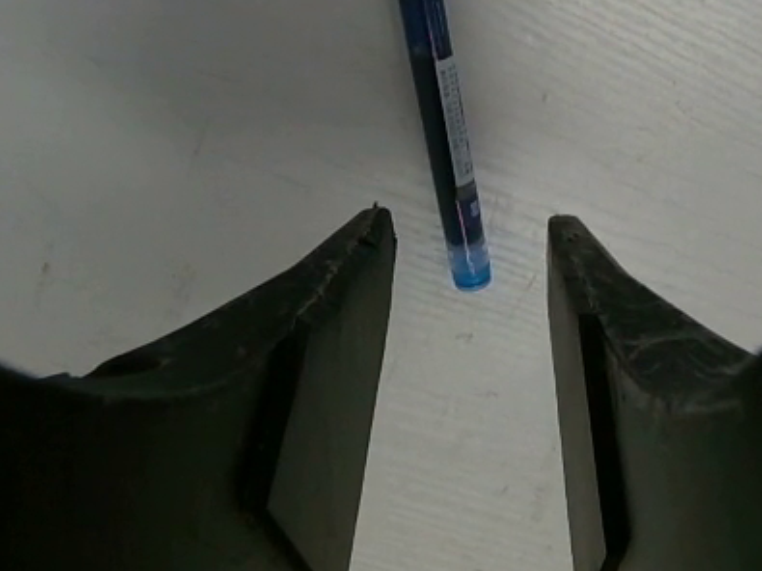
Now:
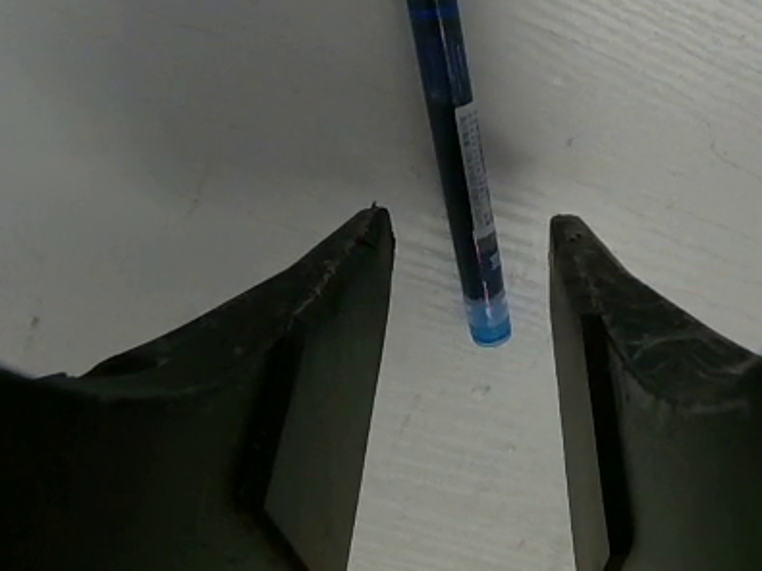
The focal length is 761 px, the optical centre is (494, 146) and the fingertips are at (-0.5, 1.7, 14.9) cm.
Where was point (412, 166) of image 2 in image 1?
[398, 118]
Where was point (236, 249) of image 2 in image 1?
[233, 198]
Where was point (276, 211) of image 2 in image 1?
[271, 161]
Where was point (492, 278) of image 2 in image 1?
[472, 225]
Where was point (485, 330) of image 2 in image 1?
[465, 276]
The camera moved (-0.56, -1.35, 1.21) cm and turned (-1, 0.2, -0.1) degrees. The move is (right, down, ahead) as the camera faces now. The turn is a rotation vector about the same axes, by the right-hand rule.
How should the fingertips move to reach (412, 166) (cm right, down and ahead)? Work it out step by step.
Same point in image 1: (398, 118)
Lens distortion: small
Corrected for the turn = (398, 118) rotated by (1, -0.2, 0.1) degrees = (395, 105)
Disparity in y = 105 - 166 = -61 px
Pixels from centre = 105 - 146 = -41 px
Depth = (focal length × move down - pixels from centre × move ahead) / disparity = (761 × (-1.35) - (-41) × 1.21) / (-61) = (-1027.35 - (-49.61)) / (-61) = -977.74 / (-61) = 16.0 cm
Right of the camera = (x - centre x) × depth / focal length = (412 - 494) × 16.0 / 761 = -1.7 cm
Down from the camera = (y - centre y) × depth / focal length = (166 - 146) × 16.0 / 761 = 0.4 cm
Offset = (right, down, depth) - fingertips = (-1.7, 0.4, 16.0) - (-0.5, 1.7, 14.9) = (-1.2, -1.3, 1.1) cm
Between the fingers? no
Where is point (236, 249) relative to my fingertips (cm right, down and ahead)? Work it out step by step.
Same point in image 1: (233, 198)
Lens distortion: small
Corrected for the turn = (233, 198) rotated by (1, -0.2, 0.1) degrees = (230, 184)
Disparity in y = 184 - 249 = -65 px
Pixels from centre = 184 - 146 = 38 px
Depth = (focal length × move down - pixels from centre × move ahead) / disparity = (761 × (-1.35) - 38 × 1.21) / (-65) = (-1027.35 - 45.98) / (-65) = -1073.33 / (-65) = 16.5 cm
Right of the camera = (x - centre x) × depth / focal length = (236 - 494) × 16.5 / 761 = -5.6 cm
Down from the camera = (y - centre y) × depth / focal length = (249 - 146) × 16.5 / 761 = 2.2 cm
Offset = (right, down, depth) - fingertips = (-5.6, 2.2, 16.5) - (-0.5, 1.7, 14.9) = (-5.1, 0.5, 1.6) cm
Between the fingers? no
